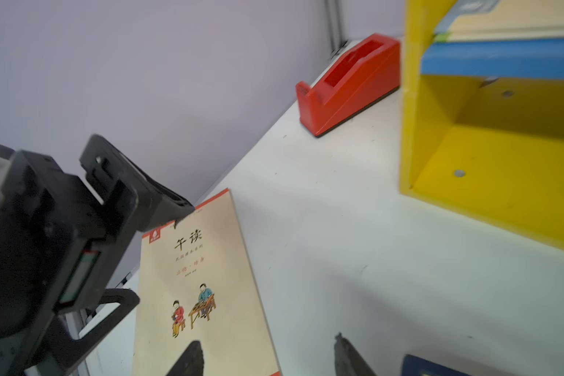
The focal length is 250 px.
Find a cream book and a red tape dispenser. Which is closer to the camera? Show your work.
Cream book: at (198, 293), depth ≈ 30.5 cm
Red tape dispenser: at (361, 78), depth ≈ 36.1 cm
Depths: 30.5 < 36.1
Closer to the camera: cream book
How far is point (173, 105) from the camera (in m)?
0.378
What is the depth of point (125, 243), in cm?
13.1
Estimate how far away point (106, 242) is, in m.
0.125
